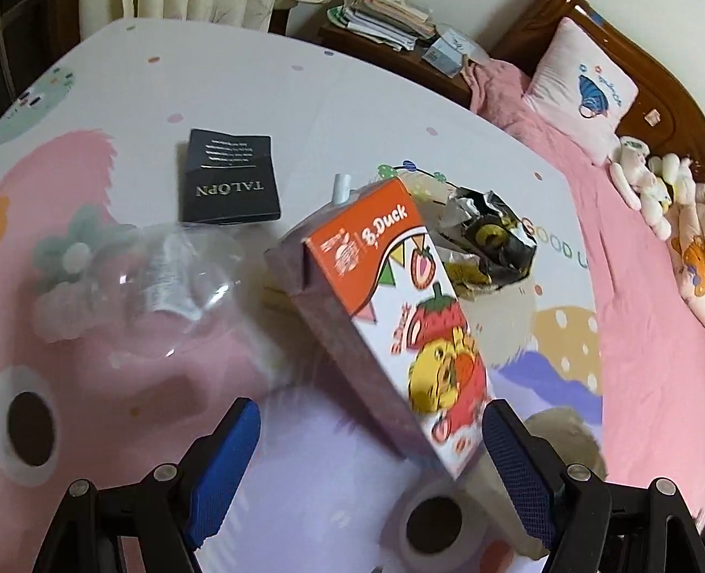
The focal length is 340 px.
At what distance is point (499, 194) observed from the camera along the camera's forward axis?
0.308m

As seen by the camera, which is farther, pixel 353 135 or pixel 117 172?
pixel 353 135

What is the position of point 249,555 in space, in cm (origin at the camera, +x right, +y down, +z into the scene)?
(-5.5, 13.3, 12.4)

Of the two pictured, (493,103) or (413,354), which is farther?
(493,103)

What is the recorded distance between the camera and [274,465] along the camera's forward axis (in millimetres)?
150

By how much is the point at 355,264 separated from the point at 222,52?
1.080 feet

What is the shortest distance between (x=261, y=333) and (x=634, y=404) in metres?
0.759

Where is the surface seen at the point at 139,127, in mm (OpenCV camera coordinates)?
(-171, -131, 209)

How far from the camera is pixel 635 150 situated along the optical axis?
3.020 feet

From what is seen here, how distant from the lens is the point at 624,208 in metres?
0.861

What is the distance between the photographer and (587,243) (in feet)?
2.005

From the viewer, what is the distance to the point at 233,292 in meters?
0.182

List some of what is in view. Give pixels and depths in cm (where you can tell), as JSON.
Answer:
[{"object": "wooden nightstand", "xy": [411, 63], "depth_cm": 78.9}, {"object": "black TALOPN box", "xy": [229, 178], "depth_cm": 20.7}, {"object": "cartoon-print bed sheet", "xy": [83, 380]}, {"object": "clear plastic bag", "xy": [165, 282]}, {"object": "crumpled black-and-yellow wrapper", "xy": [488, 238], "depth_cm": 20.0}, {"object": "pillow", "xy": [580, 85], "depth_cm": 72.6}]

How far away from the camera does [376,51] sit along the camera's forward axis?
0.781m

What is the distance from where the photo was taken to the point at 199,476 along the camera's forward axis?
70 millimetres

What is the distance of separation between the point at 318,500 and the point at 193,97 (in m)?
0.315

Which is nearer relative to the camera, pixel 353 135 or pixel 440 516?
pixel 440 516

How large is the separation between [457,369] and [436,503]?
0.095 metres
